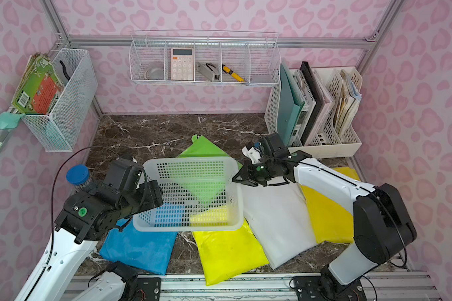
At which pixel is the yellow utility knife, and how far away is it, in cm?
(225, 68), 100.7 cm
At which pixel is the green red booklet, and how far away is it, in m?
(41, 84), 0.745 m
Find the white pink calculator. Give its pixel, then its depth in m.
(182, 61), 0.966 m
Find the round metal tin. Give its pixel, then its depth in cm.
(153, 73), 95.3 cm
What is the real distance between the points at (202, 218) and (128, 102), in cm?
68.2
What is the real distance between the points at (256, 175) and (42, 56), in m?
0.726
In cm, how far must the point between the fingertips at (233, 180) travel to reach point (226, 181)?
9.1
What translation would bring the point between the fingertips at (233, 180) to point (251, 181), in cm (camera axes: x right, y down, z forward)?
4.6, -1.3, -8.8
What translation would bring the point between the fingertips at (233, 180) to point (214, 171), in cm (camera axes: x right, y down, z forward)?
-6.5, -1.8, 8.0
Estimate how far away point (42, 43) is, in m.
0.855
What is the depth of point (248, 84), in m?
0.972
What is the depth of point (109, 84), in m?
1.148
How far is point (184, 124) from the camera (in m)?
1.192
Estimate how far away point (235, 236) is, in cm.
83.3
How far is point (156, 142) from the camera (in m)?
1.124
